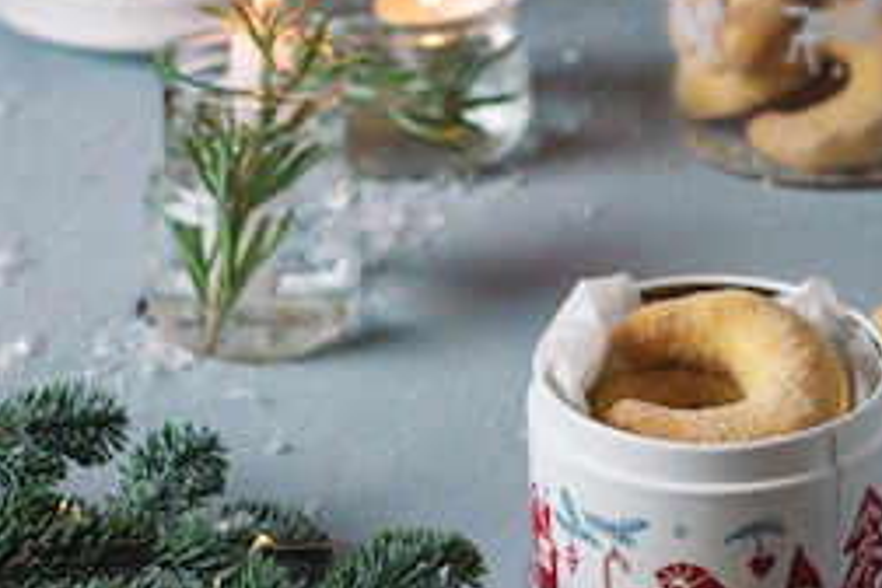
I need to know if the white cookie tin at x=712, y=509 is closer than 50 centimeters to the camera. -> Nope.
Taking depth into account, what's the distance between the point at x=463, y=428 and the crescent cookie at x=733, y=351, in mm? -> About 112 millimeters apart.
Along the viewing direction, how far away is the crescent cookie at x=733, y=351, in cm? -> Looks like 108.9 centimeters.
